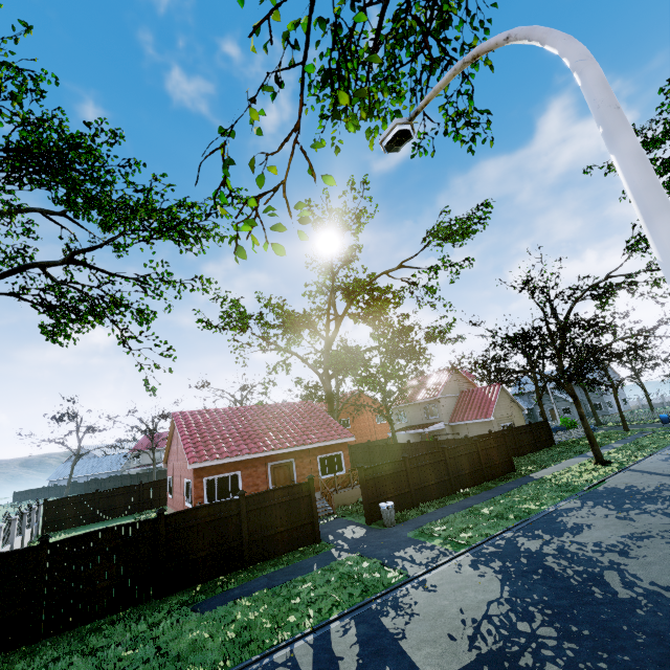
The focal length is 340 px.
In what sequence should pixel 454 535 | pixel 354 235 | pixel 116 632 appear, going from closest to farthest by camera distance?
1. pixel 116 632
2. pixel 454 535
3. pixel 354 235

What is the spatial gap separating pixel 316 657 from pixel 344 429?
1660 cm

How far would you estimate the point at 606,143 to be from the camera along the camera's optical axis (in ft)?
9.53

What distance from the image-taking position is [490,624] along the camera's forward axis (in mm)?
7180

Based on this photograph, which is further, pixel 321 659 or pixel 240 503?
pixel 240 503

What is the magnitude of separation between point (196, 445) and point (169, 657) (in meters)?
12.1

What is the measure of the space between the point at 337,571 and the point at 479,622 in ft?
16.3

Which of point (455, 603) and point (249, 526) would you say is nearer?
point (455, 603)

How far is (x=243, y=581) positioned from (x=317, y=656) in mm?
5245

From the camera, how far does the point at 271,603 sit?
9172 mm

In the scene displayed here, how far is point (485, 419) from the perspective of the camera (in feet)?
110

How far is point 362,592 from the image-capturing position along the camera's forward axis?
9453mm

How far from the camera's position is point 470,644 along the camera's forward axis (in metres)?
6.66

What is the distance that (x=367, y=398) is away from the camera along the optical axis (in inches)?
2073

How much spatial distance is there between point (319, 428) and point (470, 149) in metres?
18.9

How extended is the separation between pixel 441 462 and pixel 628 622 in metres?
12.3

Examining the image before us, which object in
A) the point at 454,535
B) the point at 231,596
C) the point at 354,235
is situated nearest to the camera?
the point at 231,596

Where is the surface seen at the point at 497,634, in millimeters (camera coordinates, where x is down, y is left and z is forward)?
(6096, -3309, 6809)

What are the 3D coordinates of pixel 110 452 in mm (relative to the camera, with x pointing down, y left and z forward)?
(27488, 52410, 78188)

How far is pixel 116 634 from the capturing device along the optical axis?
860 cm

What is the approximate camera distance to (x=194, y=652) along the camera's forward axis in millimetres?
7617

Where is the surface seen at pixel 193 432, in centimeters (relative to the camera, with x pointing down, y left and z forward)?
(586, 850, 2006)

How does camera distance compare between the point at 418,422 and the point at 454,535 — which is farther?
the point at 418,422
